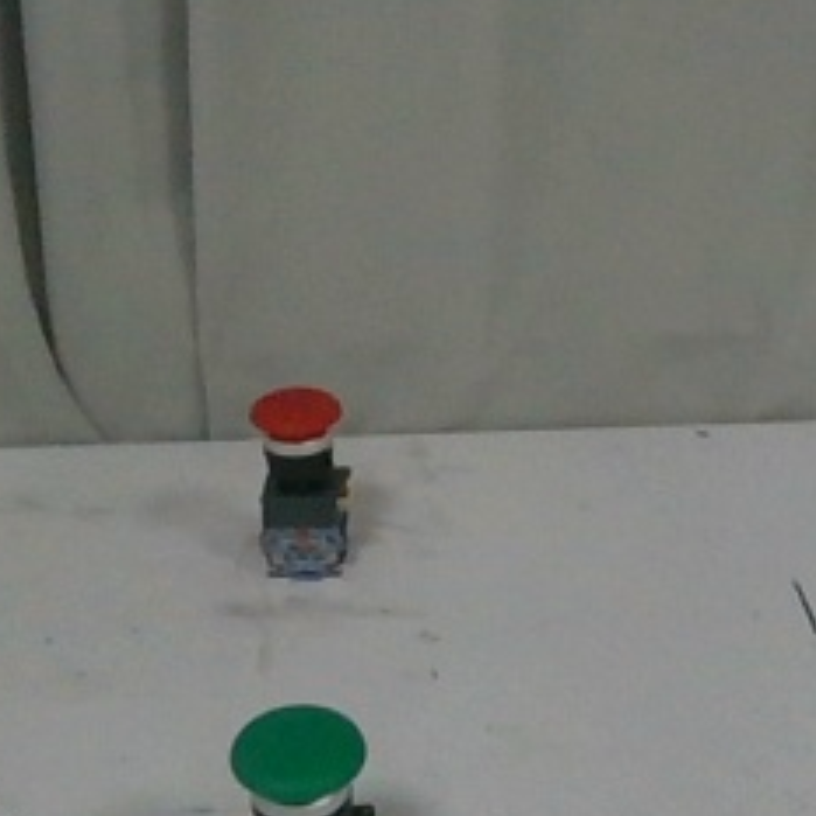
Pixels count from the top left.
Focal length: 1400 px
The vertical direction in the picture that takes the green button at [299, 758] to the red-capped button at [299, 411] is up.
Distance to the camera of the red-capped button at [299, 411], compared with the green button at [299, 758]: farther.
